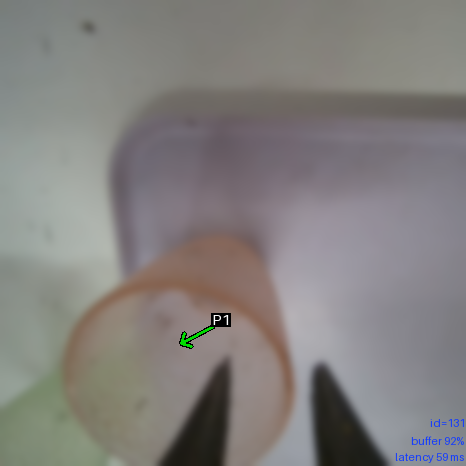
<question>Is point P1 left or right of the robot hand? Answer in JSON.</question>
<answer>{"answer": "left"}</answer>
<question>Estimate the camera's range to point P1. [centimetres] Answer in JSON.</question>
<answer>{"answer_cm": 13.7}</answer>
